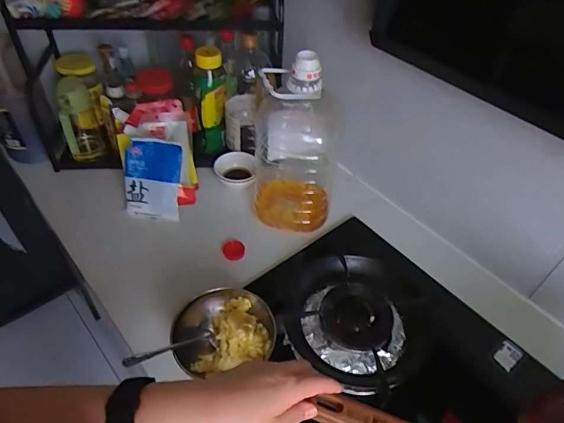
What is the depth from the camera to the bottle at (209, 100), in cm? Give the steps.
Opposite edges: (209, 45), (209, 155)
Physical size parallel to the image plane ≈ 25.0 cm
Apparent size = 155 - 45 = 110 px
Focal length ≈ 430 px
Depth = focal length × physical size / apparent size = 430 × 25.0 / 110 = 97.7 cm
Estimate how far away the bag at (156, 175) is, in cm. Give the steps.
Opposite edges: (152, 138), (152, 218)
Physical size parallel to the image plane ≈ 16.1 cm
Apparent size = 218 - 138 = 80 px
Depth = focal length × physical size / apparent size = 430 × 16.1 / 80 = 86.5 cm
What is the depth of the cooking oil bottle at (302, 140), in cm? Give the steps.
Opposite edges: (300, 50), (295, 232)
Physical size parallel to the image plane ≈ 33.7 cm
Apparent size = √((300 - 295)² + (232 - 50)²) = 182 px
Depth = focal length × physical size / apparent size = 430 × 33.7 / 182 = 79.6 cm
